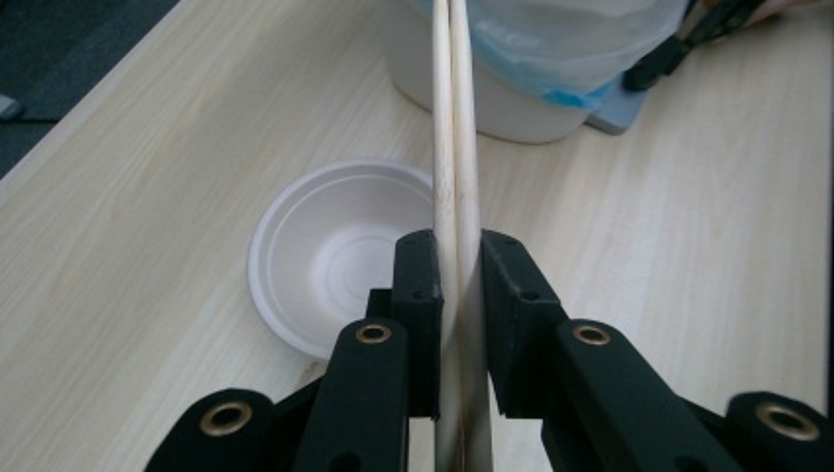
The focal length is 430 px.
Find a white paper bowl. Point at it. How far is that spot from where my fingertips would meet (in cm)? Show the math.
Where the fingertips would meet: pixel (453, 264), depth ≈ 11.4 cm
White paper bowl: pixel (337, 219), depth ≈ 30.0 cm
Forward = object depth − fingertip depth = 30.0 − 11.4 = 18.6 cm
Right of the fingertips ≈ -6.6 cm
Down from the fingertips ≈ -1.9 cm
Total distance = √(forward² + right² + down²) = √(18.6² + (-6.6)² + (-1.9)²) = 19.8 cm
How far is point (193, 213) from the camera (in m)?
0.326
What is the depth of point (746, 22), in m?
0.315
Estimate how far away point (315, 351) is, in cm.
22.9
